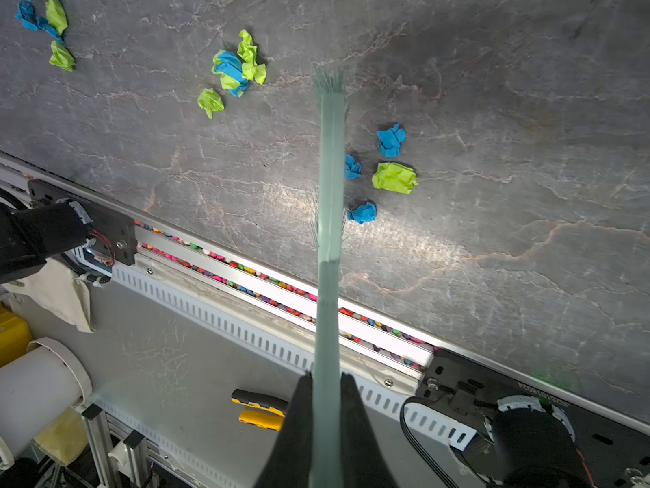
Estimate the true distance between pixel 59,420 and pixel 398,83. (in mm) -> 1186 millimeters.
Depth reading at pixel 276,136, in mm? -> 259 millimeters.
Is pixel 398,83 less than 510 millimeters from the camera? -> Yes.
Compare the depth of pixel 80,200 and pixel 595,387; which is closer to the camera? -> Pixel 595,387.
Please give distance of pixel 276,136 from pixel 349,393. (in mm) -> 230 millimeters.
